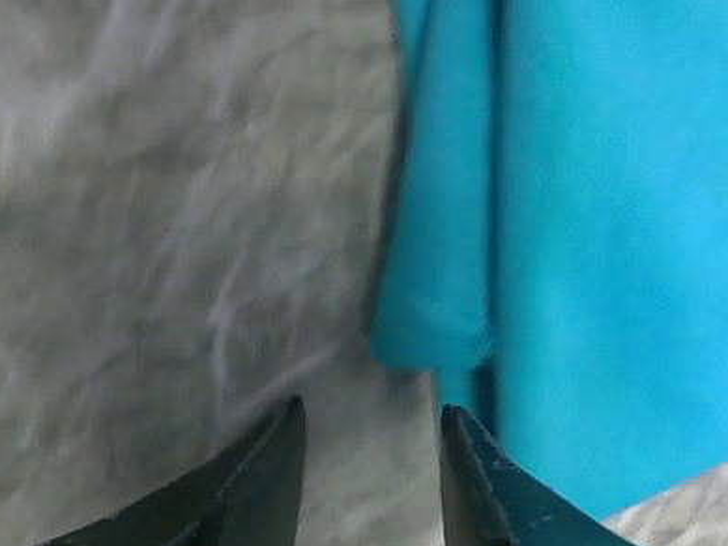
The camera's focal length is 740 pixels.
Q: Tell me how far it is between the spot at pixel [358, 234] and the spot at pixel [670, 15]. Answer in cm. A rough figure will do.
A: 7 cm
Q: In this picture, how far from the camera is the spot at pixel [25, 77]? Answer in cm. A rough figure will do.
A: 11 cm
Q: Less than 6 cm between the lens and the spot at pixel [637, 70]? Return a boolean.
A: false
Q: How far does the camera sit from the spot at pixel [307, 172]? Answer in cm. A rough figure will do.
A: 14 cm
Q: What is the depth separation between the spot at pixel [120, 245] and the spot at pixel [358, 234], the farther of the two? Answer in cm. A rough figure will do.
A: 2 cm
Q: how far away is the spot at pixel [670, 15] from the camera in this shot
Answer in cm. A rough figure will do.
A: 14 cm
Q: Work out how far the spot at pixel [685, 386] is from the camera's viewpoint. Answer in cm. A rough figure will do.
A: 16 cm
